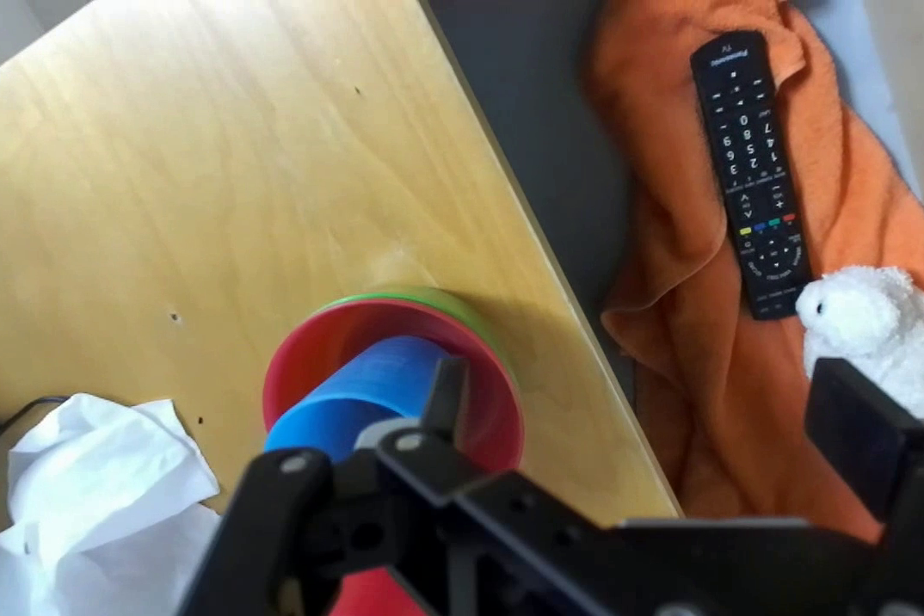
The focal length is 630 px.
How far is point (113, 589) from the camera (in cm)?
35.4
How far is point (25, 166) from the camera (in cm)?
31.7
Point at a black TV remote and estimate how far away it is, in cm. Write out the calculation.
Location: (731, 71)
Opposite edges: (724, 34), (782, 318)
Size in pixels = √((782 − 724)² + (318 − 34)²) = 290 px
True size ≈ 21.1 cm
Depth = focal length × true size ÷ size in pixels = 630 × 21.1 ÷ 290 = 45.8 cm
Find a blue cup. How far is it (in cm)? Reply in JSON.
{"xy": [376, 390], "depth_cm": 23.7}
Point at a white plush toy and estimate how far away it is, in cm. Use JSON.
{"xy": [877, 323], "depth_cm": 41.8}
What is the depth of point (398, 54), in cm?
28.1
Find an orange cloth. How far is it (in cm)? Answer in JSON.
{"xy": [723, 385], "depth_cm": 51.0}
